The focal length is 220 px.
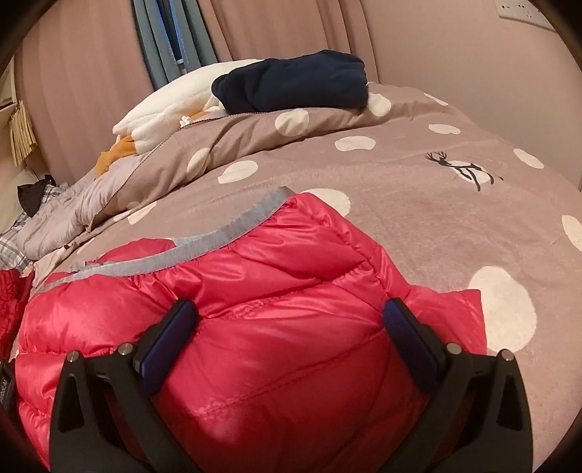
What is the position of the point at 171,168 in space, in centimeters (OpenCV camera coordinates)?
(-20.1, -11.5, 32.0)

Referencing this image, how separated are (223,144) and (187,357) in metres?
0.332

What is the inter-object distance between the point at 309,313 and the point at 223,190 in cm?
22.5

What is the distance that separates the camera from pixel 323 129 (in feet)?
1.172

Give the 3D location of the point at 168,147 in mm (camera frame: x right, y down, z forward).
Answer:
(-212, -155, 317)

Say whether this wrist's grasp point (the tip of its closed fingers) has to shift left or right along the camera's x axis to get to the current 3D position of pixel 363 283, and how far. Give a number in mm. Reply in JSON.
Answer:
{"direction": "right", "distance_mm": 40}

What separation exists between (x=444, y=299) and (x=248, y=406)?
117mm

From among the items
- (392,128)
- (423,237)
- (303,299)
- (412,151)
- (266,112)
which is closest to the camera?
(303,299)

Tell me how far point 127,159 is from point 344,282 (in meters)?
0.565

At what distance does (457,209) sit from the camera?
0.159 metres

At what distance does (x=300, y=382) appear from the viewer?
3.37 inches

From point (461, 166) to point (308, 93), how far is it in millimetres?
282

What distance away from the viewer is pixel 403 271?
13.5 cm

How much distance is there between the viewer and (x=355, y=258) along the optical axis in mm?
125

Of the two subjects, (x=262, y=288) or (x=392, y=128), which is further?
(x=392, y=128)

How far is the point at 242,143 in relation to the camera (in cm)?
34.3

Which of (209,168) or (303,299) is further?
(209,168)

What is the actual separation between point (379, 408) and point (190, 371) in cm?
9.1

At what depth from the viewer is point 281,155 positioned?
0.332m

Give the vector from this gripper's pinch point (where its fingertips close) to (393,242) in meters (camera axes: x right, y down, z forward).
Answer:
(0.075, -0.033, 0.025)

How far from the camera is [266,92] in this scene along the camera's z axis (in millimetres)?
351

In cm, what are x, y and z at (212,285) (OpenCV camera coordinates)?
(-4.5, 2.7, 11.9)

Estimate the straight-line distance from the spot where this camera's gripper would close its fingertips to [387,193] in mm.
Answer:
139

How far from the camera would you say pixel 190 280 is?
0.395 ft

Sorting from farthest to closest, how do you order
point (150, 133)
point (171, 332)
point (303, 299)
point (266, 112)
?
point (150, 133)
point (266, 112)
point (303, 299)
point (171, 332)

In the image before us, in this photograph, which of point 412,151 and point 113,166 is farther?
point 113,166

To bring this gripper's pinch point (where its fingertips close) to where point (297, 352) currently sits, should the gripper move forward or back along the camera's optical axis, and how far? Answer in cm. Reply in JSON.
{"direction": "back", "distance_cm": 3.3}
